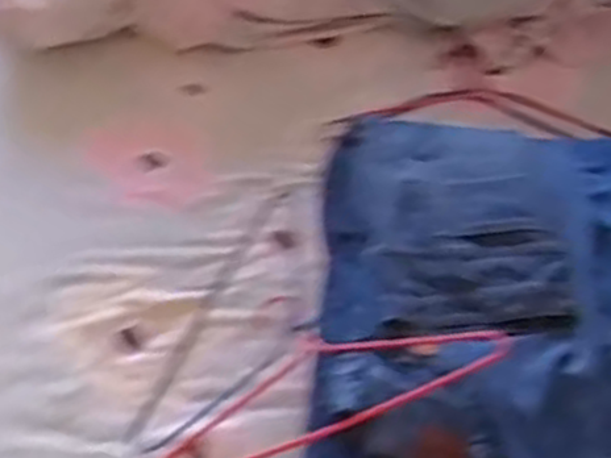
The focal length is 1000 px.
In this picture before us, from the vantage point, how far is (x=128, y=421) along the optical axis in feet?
3.60

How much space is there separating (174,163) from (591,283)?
53.3 cm

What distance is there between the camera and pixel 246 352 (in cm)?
115.5

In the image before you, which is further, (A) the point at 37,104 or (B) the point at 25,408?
(A) the point at 37,104

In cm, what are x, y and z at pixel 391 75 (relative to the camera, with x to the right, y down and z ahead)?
(12.4, -22.0, 142.7)

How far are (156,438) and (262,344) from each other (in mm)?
161

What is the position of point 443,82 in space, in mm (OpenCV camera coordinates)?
(198, -211, 1431)

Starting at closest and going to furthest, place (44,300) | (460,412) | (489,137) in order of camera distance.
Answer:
(460,412)
(44,300)
(489,137)

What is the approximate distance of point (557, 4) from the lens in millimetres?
1430

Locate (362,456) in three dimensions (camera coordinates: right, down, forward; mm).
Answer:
(59, 232, 1036)

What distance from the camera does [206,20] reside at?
1.40m

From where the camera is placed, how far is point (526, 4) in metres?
1.44

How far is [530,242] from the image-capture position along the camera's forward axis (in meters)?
1.16

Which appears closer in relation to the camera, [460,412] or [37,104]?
[460,412]

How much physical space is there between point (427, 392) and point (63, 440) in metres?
0.39

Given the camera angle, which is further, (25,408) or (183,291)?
(183,291)

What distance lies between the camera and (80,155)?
137.8cm

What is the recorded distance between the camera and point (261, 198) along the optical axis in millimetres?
1270

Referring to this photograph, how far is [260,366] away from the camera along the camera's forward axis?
114.4 cm

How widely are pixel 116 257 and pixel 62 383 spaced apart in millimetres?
174

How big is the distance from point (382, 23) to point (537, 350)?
0.58 m

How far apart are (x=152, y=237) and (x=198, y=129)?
21.4 centimetres

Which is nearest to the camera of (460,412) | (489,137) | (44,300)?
(460,412)
